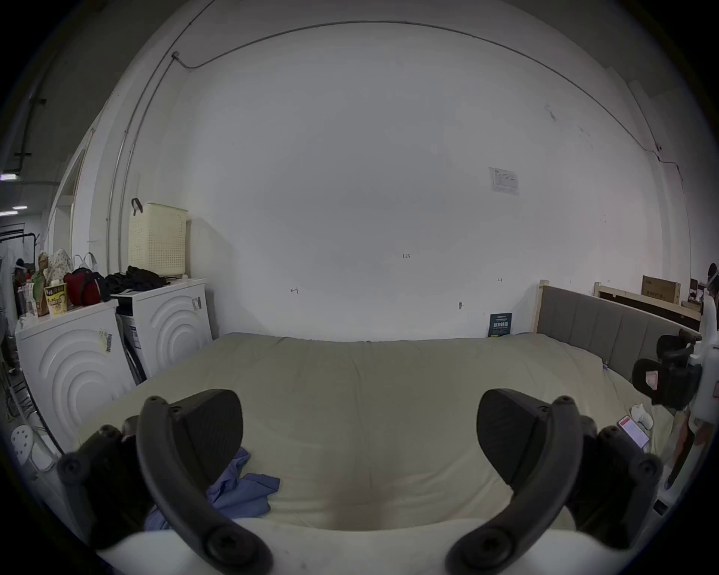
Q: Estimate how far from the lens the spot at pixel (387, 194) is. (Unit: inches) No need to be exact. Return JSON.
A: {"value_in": 43}
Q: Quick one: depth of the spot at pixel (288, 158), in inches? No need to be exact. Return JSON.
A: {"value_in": 43}
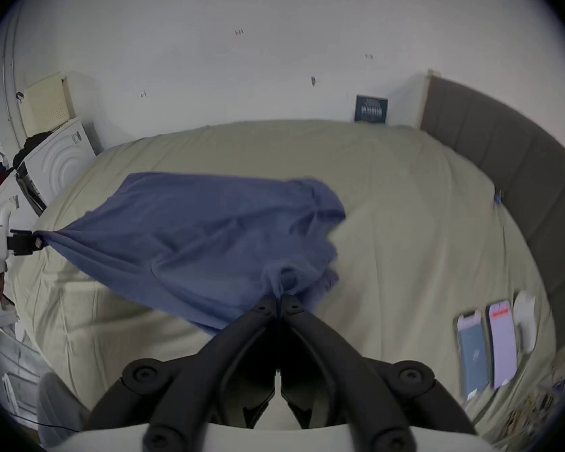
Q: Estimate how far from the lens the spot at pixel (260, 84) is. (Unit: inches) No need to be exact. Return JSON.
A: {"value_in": 30}
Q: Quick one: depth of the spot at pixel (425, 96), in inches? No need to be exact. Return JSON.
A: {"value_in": 25}
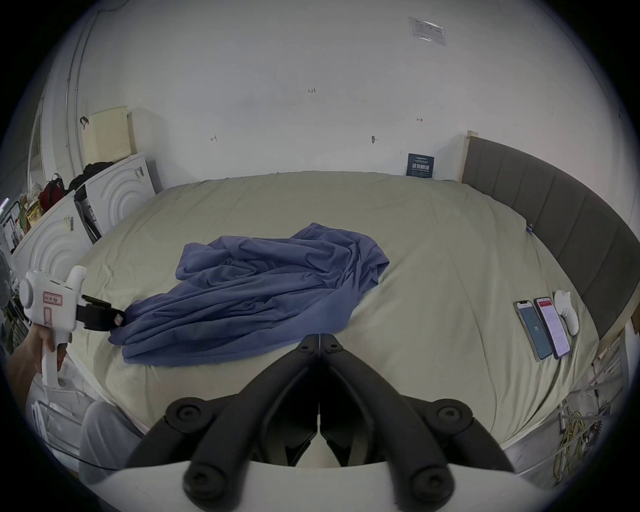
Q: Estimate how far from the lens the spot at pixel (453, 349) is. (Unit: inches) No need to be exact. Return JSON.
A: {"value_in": 8}
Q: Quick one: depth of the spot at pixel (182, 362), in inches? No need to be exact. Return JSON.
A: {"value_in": 8}
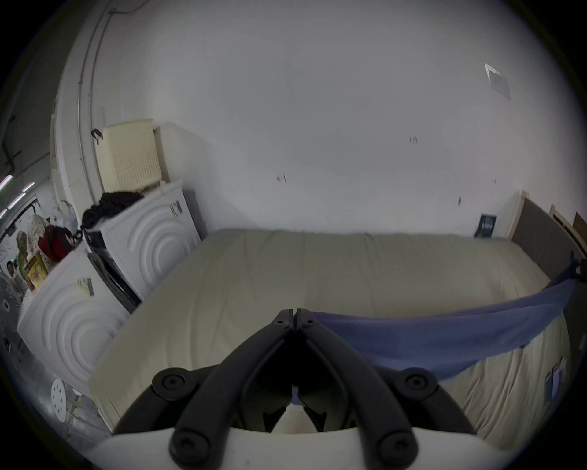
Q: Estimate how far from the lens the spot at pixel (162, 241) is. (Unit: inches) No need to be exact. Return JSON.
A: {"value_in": 30}
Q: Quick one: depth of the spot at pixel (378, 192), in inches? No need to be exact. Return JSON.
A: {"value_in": 30}
